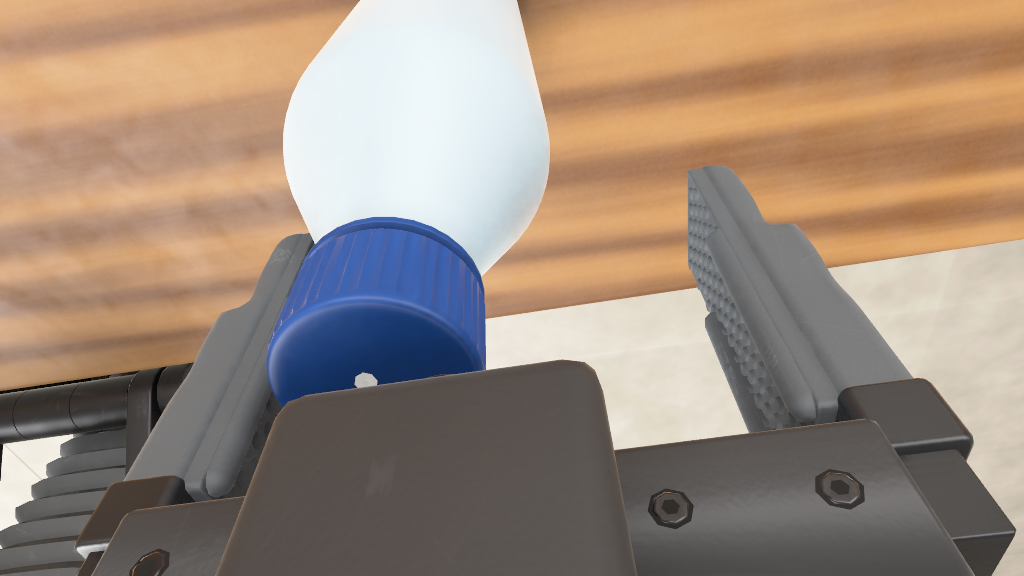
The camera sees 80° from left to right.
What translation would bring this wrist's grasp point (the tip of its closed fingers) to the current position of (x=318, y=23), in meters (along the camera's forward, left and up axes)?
(0.145, 0.095, 0.121)

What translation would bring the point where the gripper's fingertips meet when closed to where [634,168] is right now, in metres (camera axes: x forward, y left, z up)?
(0.196, -0.073, 0.059)

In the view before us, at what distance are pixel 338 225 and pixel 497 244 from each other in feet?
0.111

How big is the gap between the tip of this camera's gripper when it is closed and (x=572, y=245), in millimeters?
232

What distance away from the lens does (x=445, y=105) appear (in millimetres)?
121

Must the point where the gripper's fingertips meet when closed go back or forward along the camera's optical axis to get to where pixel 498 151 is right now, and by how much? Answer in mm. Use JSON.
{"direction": "back", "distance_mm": 33}

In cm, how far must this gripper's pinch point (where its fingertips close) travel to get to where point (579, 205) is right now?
21.8

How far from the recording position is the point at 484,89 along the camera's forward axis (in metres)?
0.128

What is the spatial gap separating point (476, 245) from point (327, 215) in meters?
0.028

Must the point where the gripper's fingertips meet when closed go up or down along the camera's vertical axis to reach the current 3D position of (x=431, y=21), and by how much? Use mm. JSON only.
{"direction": "up", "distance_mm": 49}

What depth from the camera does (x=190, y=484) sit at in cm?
9.5

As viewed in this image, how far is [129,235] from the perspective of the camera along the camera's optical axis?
37.5 centimetres

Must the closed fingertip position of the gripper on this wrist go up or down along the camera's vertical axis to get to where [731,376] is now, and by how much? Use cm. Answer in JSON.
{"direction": "down", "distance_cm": 2.9}

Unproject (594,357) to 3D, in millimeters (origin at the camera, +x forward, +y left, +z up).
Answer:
(1487, -202, -170)

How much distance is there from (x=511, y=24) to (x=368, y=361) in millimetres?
130

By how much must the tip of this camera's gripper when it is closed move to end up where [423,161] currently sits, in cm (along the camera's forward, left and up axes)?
(-4.6, 1.5, 1.3)

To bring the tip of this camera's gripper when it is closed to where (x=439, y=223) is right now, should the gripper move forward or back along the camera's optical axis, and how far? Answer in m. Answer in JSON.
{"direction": "back", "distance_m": 0.051}

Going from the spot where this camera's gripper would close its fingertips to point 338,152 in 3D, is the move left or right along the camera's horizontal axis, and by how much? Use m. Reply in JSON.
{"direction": "left", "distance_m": 0.032}

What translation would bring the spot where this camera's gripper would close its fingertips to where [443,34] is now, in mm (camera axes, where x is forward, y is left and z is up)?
(-27, 13, 44)

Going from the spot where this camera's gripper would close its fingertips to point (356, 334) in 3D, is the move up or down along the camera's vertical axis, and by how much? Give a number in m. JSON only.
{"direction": "down", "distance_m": 0.017}
